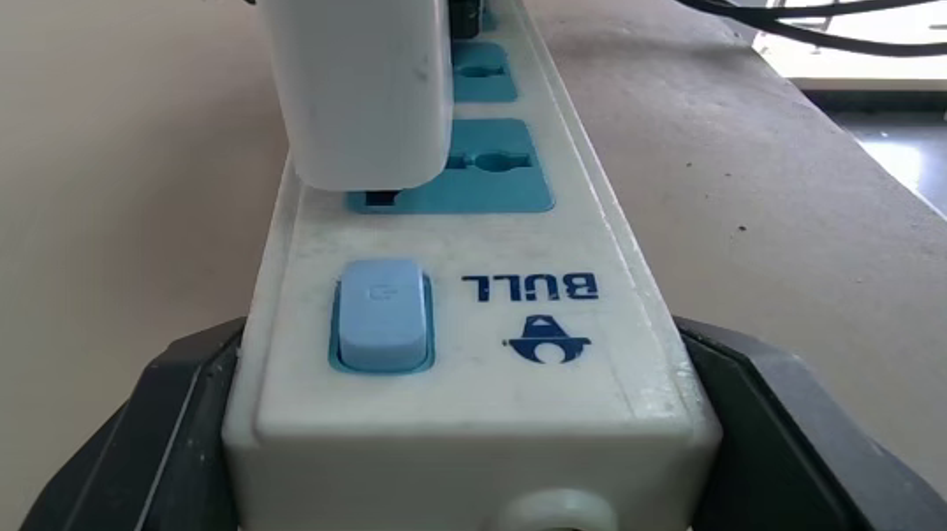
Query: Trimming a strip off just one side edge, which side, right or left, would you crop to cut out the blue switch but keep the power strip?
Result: left
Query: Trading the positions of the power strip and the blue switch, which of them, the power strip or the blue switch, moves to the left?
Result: the power strip
